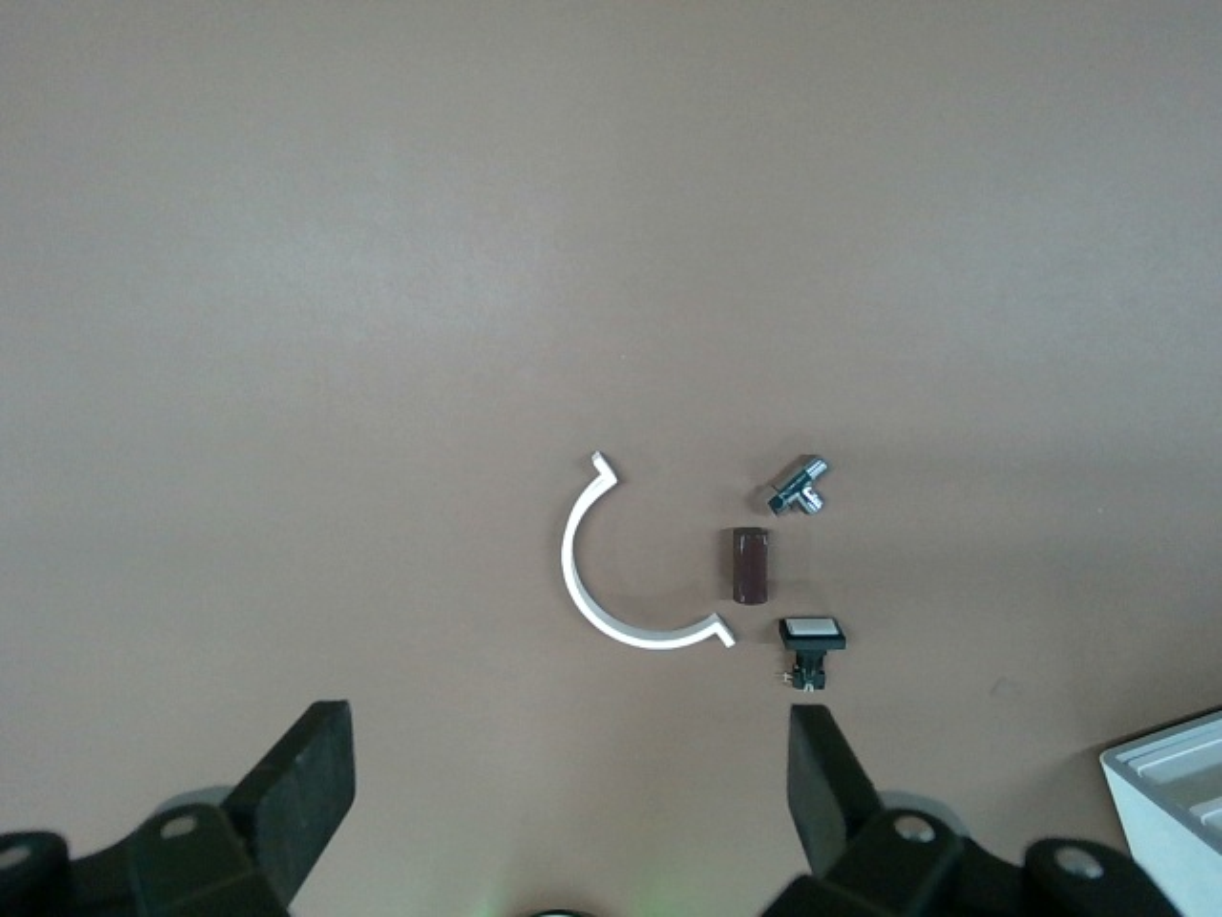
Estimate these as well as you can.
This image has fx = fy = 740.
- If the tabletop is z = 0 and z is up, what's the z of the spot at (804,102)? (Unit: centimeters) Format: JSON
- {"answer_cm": 0}
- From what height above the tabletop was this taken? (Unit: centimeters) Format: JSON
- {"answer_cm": 62}
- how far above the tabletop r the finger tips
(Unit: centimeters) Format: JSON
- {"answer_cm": 47}
